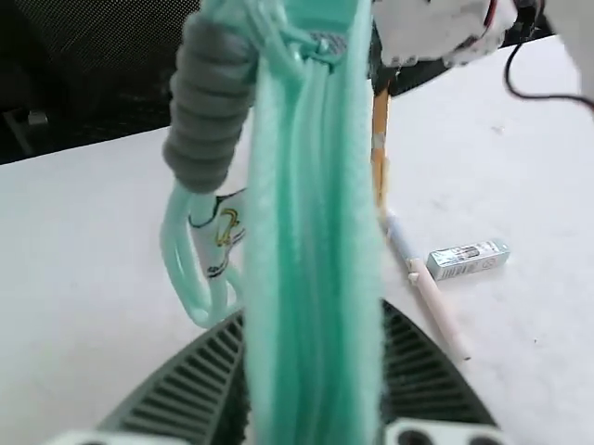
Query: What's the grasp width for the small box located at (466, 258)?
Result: 2.1 centimeters.
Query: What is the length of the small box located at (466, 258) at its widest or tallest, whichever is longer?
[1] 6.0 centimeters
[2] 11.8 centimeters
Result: [1] 6.0 centimeters
